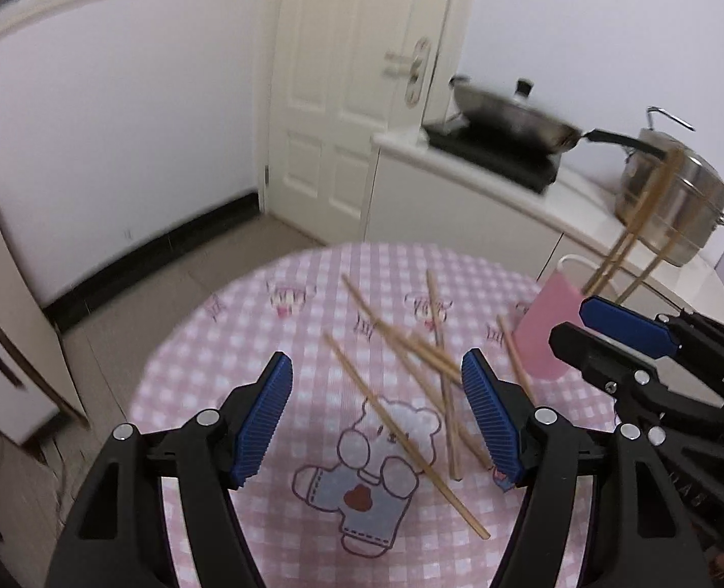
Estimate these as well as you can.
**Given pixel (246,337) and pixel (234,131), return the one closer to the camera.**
pixel (246,337)

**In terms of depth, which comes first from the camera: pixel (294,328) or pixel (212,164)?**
pixel (294,328)

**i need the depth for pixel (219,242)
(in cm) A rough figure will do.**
147

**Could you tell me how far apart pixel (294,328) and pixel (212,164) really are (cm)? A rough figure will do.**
142

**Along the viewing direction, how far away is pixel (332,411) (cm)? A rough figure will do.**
24

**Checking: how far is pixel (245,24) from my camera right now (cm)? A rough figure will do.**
96

